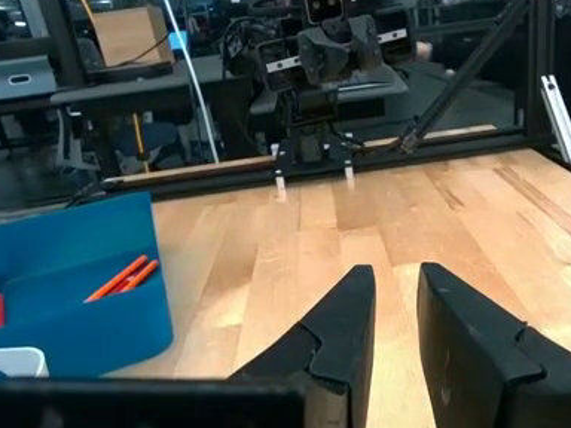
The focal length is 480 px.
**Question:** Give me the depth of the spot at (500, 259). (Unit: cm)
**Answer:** 44 cm

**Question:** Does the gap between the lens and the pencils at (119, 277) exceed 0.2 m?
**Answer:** Yes

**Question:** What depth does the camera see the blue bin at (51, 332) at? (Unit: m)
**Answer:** 0.38 m

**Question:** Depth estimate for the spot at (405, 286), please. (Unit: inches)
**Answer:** 17 in

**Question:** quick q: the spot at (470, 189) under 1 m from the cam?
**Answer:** Yes

